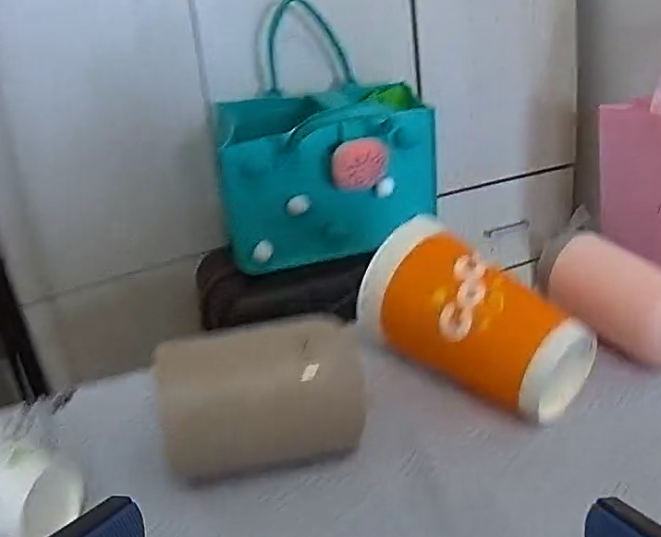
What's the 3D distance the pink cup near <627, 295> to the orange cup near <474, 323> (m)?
approx. 0.114 m
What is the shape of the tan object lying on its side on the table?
Cylindrical
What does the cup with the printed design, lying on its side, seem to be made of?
It seems to be made of paper.
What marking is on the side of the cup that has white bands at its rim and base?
White linked rings
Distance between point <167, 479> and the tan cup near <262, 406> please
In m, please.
approx. 0.081 m
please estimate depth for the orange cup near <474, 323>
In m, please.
approx. 0.387 m
